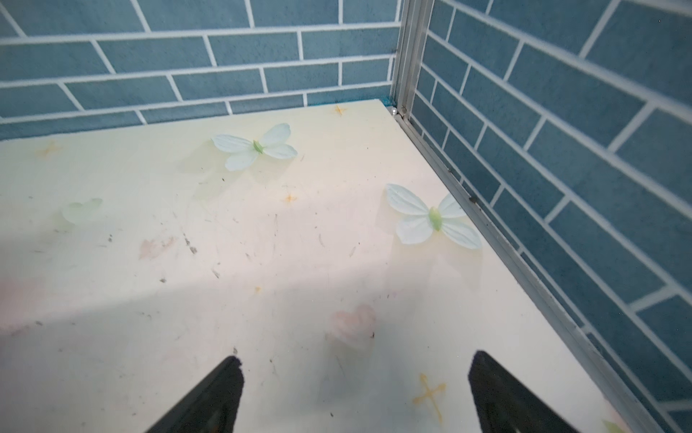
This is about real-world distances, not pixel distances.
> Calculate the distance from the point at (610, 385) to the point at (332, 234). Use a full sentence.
The distance of the point at (610, 385) from the point at (332, 234) is about 27.8 cm.
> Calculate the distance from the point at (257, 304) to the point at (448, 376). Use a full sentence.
The distance of the point at (257, 304) from the point at (448, 376) is about 15.3 cm.
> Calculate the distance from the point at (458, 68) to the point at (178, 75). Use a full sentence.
The distance of the point at (458, 68) from the point at (178, 75) is about 39.5 cm.
